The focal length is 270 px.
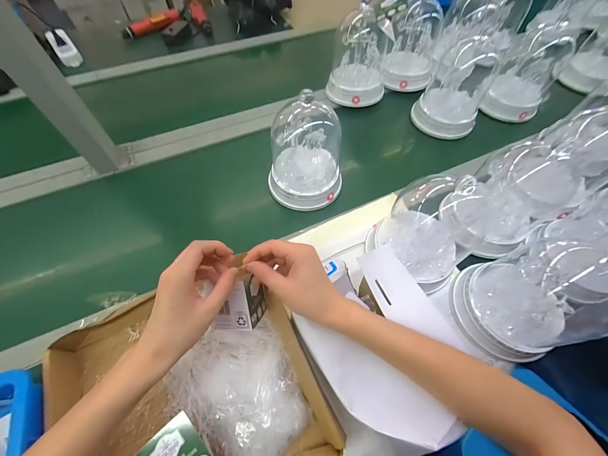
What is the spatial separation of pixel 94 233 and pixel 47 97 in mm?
1423

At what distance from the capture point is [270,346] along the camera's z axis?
39.7cm

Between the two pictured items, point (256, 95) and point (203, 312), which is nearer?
point (203, 312)

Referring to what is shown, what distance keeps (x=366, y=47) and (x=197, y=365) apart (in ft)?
2.506

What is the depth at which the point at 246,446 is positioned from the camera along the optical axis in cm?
33.0

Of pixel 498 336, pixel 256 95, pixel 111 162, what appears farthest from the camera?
pixel 256 95

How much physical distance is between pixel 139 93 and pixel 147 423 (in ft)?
2.936

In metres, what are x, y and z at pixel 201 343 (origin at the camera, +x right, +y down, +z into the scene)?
(-0.147, 0.166, 0.389)

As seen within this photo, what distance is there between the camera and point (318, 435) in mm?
353

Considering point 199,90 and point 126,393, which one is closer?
point 126,393

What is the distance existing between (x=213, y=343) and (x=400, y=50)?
82.6 centimetres

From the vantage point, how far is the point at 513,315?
0.391m

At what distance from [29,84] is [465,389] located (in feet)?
2.388

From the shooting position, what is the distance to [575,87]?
73.9cm

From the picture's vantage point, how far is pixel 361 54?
0.683m

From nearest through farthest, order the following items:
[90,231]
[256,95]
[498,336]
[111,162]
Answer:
[498,336]
[111,162]
[256,95]
[90,231]

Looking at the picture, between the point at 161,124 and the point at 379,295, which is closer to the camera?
the point at 379,295

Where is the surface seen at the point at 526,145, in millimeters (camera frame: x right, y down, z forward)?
(363, -134, 440)

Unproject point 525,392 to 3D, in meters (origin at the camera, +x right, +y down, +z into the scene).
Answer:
(0.240, 0.177, 0.292)

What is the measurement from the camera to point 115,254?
179.6cm

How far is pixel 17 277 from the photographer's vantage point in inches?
58.60

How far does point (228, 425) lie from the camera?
0.345m

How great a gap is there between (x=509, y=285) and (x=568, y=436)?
0.190 m
